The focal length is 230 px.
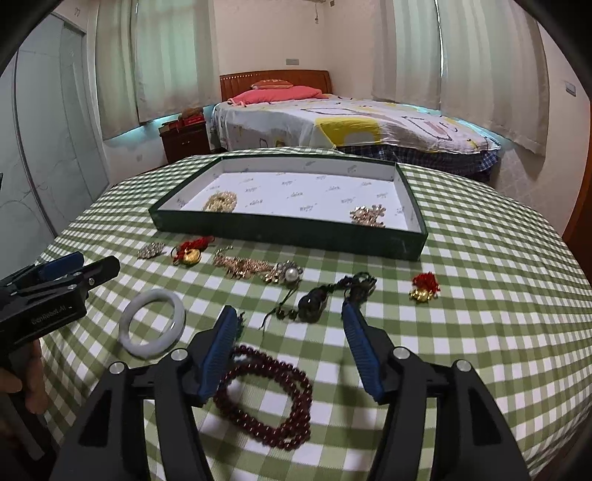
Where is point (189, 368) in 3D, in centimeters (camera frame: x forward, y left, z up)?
(6.7, 3.5, -4.0)

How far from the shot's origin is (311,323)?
0.540 ft

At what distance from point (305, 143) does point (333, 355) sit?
579 mm

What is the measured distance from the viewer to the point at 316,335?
156mm

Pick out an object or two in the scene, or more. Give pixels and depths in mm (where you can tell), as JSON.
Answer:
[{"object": "rose-gold brooch", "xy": [368, 215], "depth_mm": 244}, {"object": "dark green tray", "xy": [289, 229], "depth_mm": 221}, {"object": "dark red bead bracelet", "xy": [307, 392]}, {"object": "cord", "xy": [313, 305]}]

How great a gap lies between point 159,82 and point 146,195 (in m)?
2.197

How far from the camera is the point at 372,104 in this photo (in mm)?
1292

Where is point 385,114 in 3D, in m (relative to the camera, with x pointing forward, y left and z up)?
(0.816, -0.441, 0.634)

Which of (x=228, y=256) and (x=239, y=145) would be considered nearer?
(x=228, y=256)

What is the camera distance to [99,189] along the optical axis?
65.07 inches

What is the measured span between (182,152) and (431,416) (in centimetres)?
236.2

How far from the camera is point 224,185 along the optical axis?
1.222 feet

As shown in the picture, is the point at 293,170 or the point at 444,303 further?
the point at 293,170

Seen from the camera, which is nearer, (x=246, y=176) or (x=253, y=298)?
(x=253, y=298)

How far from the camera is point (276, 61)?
1941mm

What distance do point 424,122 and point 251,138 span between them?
880mm

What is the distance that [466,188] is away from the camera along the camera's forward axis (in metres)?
0.344

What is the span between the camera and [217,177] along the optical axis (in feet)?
1.335
